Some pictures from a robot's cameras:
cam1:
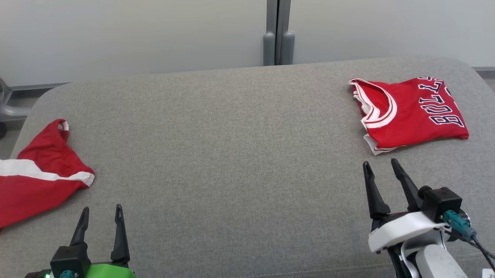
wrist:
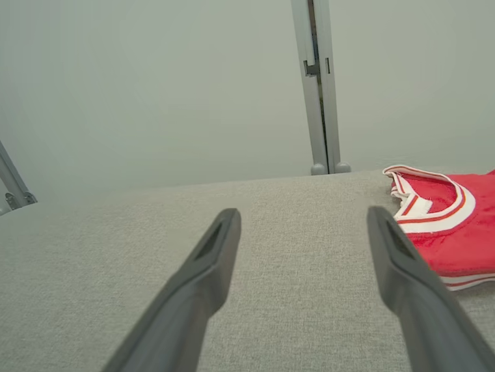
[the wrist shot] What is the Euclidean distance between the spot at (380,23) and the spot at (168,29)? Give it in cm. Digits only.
49.8

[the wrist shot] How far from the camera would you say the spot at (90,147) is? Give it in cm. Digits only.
101.8

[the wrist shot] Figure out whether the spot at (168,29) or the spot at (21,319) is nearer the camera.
spot at (21,319)

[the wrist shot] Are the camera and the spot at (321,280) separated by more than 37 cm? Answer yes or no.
no

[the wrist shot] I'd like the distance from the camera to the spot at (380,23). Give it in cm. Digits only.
67.3

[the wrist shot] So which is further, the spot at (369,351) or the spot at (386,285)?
spot at (369,351)

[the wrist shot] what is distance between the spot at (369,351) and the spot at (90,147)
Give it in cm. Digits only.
99.8

